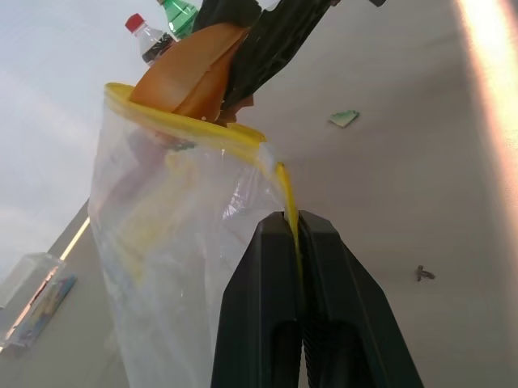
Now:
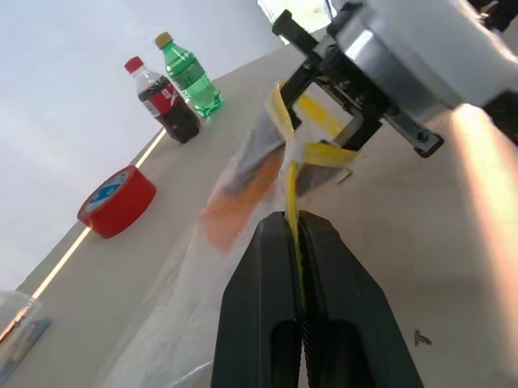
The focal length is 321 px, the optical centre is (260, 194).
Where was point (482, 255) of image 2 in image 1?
[494, 186]
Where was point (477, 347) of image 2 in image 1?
[482, 278]
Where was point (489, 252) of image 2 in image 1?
[501, 183]
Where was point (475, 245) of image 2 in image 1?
[486, 177]
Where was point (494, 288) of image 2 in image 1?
[504, 219]
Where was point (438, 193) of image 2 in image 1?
[449, 127]
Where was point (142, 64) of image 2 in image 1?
[142, 21]
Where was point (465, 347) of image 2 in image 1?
[469, 279]
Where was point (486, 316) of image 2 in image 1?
[494, 247]
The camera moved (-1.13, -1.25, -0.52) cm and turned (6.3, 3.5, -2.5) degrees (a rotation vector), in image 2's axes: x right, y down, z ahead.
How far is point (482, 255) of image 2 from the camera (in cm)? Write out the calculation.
Same point in image 1: (494, 186)
Lens distortion: small
Without the rotation = (494, 186) rotated by (-6.3, -3.5, 2.5) degrees = (466, 230)
Disparity in y = 230 - 255 = -25 px
Pixels from centre = 230 - 194 = 36 px
Depth = (focal length * move down - pixels from centre * move ahead) / disparity = (321 * (-1.25) - 36 * (-0.52)) / (-25) = (-401.25 - (-18.72)) / (-25) = -382.53 / (-25) = 15.3 cm
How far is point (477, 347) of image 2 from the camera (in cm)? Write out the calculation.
Same point in image 1: (482, 278)
Lens distortion: small
Without the rotation = (482, 278) rotated by (-6.3, -3.5, 2.5) degrees = (457, 322)
Disparity in y = 322 - 347 = -25 px
Pixels from centre = 322 - 194 = 128 px
Depth = (focal length * move down - pixels from centre * move ahead) / disparity = (321 * (-1.25) - 128 * (-0.52)) / (-25) = (-401.25 - (-66.56)) / (-25) = -334.69 / (-25) = 13.4 cm
